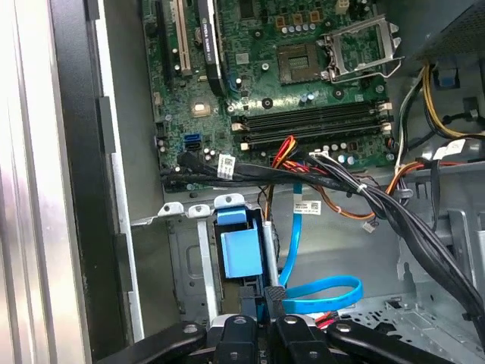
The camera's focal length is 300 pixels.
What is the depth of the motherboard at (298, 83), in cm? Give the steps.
Physical span: about 24.5 cm
Edge pixels: (151, 87), (384, 81)
Apparent span = sqrt((384 - 151)^2 + (87 - 81)^2) = 233 px
Depth = focal length * physical span / apparent span = 300 * 24.5 / 233 = 31.5 cm
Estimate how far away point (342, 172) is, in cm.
25.3
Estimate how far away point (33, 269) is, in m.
0.337
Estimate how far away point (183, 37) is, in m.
0.306
